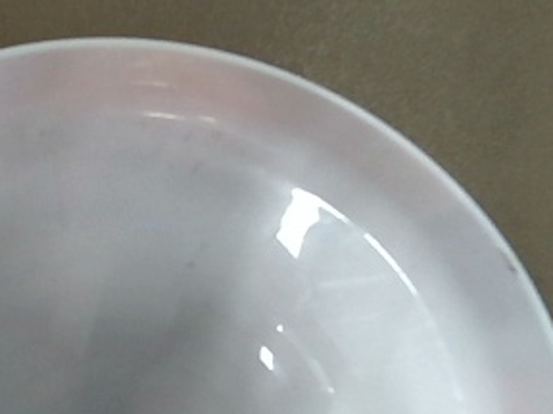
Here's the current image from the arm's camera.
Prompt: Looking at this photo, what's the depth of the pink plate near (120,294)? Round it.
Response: 15 cm

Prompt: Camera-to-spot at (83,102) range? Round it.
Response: 15 cm

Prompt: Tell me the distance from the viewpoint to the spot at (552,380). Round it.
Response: 15 cm

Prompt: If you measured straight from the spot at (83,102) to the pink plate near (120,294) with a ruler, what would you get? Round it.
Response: 4 cm

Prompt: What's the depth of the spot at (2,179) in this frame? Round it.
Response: 15 cm

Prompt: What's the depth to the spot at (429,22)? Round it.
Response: 16 cm

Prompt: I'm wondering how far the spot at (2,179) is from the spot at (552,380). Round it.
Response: 12 cm

